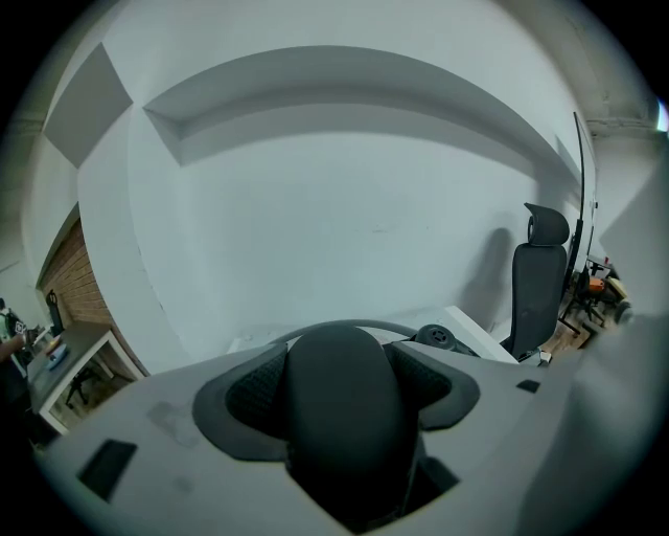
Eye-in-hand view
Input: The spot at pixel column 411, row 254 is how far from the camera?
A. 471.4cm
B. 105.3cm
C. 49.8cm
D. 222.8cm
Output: C
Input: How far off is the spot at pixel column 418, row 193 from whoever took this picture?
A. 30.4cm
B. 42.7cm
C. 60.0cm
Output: B
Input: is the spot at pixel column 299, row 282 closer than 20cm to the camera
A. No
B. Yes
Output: A
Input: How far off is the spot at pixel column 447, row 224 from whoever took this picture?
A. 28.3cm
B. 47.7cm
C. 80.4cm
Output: B
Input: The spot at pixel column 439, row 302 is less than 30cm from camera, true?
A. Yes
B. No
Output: B
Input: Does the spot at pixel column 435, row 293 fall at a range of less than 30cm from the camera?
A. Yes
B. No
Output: B
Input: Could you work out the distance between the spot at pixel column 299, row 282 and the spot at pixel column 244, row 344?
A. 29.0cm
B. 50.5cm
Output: A
